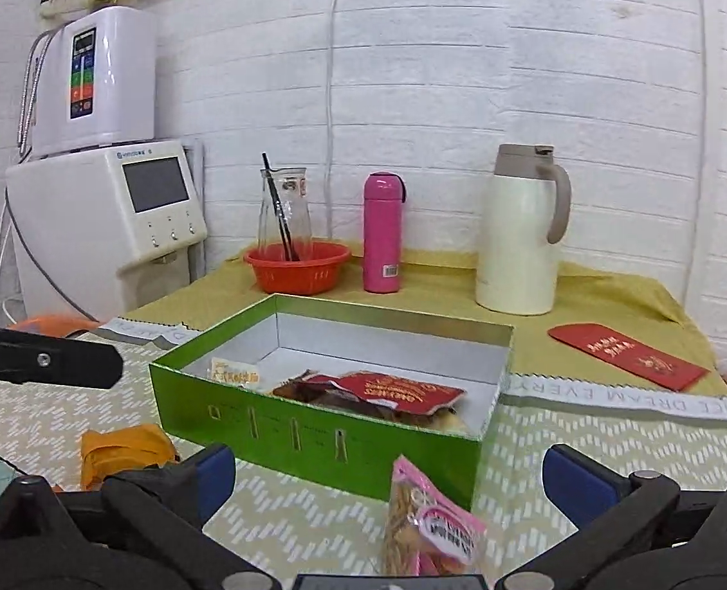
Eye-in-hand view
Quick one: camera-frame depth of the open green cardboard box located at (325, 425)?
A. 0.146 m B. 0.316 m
B.
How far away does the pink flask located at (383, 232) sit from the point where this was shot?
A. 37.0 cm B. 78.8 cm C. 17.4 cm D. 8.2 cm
B.
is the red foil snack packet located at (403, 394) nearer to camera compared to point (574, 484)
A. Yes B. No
B.
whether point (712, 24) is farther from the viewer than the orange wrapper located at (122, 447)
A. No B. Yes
B.
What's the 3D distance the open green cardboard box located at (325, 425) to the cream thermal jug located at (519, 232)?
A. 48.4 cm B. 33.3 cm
A.
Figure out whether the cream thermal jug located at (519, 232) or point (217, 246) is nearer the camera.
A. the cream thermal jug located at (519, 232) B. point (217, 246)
A.
